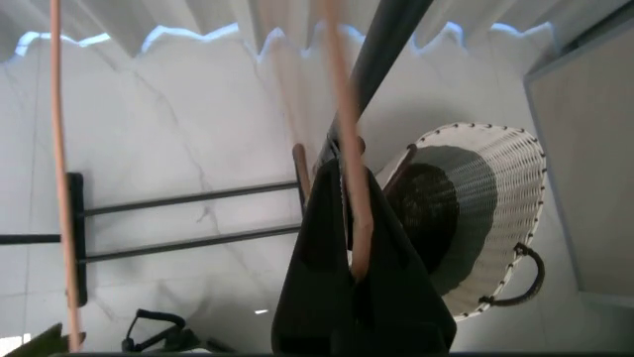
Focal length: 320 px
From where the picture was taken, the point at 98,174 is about 103.0 centimetres away.
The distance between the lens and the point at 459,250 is 87.0 centimetres.
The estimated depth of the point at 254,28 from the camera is 99.7 centimetres.
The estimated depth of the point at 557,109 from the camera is 111.0 centimetres.
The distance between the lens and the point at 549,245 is 113.3 centimetres.
